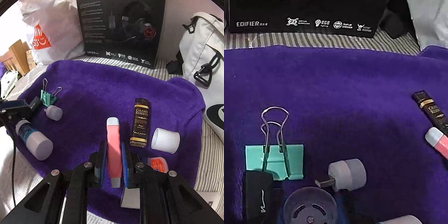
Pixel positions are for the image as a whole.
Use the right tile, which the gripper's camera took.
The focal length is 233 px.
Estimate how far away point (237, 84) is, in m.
0.193
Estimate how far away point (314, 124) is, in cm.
20.3
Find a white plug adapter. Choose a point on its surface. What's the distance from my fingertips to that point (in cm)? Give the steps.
Where the fingertips would meet: at (309, 197), depth ≈ 13.1 cm
White plug adapter: at (345, 175), depth ≈ 15.7 cm
Forward = object depth - fingertip depth = 15.7 - 13.1 = 2.6 cm
Right of the fingertips ≈ 2.5 cm
Down from the fingertips ≈ -0.9 cm
Total distance = sqrt(forward^2 + right^2 + down^2) = sqrt(2.6^2 + 2.5^2 + (-0.9)^2) = 3.7 cm
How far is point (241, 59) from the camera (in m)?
0.193
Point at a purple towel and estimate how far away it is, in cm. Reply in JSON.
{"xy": [332, 86], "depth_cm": 22.7}
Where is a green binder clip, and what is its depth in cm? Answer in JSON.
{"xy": [274, 158], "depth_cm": 16.1}
